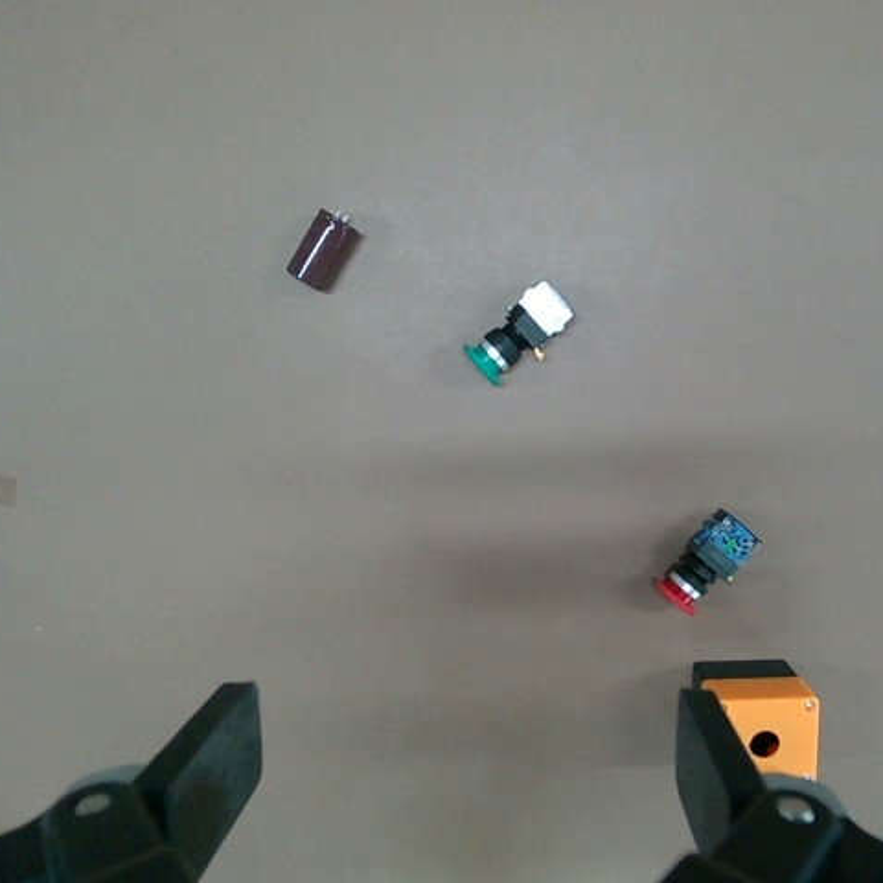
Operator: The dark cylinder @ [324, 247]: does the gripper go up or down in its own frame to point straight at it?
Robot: In the end effector's frame, the vertical direction toward the dark cylinder @ [324, 247] is up.
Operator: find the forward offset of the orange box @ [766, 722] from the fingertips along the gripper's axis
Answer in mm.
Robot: 324 millimeters along the approach axis.
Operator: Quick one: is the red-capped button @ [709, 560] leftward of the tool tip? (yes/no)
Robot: no
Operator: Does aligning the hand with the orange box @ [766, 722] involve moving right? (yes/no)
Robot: yes
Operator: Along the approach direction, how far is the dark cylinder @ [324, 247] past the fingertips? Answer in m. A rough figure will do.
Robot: About 0.35 meters, forward only.
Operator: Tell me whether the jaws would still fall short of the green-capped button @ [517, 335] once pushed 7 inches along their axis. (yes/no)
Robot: yes
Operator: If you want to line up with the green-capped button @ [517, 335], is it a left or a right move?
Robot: Right, I think.
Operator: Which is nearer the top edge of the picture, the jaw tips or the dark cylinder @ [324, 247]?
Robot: The dark cylinder @ [324, 247] is nearer the top of the picture than the jaw tips.
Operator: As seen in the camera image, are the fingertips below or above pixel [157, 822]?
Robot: The fingertips appear above pixel [157, 822] in the camera image.
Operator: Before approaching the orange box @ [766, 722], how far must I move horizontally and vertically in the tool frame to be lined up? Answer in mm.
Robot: To center the orange box @ [766, 722] on the tool axis, the gripper moves 189 millimeters to the right and 179 millimeters down.
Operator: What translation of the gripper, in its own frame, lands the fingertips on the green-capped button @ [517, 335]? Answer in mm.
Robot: It's 12 millimeters to the right, 96 millimeters up and 354 millimeters forward.
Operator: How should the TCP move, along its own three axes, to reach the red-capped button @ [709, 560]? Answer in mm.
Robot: The TCP reaches the red-capped button @ [709, 560] after a tool-frame translation of 152 millimeters to the right, 67 millimeters down and 354 millimeters forward.
